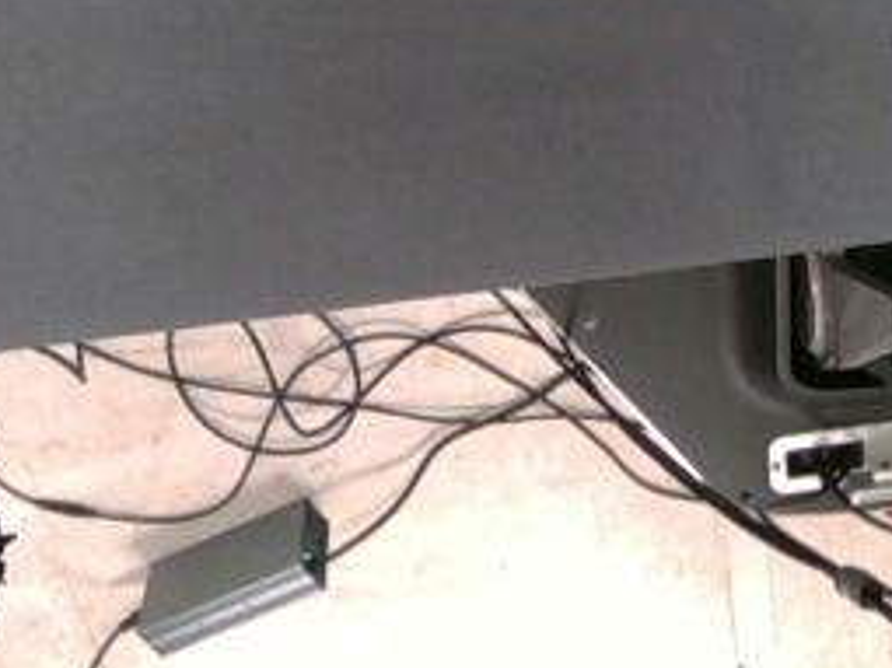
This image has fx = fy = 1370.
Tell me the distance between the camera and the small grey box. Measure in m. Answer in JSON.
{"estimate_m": 1.39}
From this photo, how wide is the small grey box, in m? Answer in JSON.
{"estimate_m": 0.10}
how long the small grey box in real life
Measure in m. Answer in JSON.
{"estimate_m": 0.22}
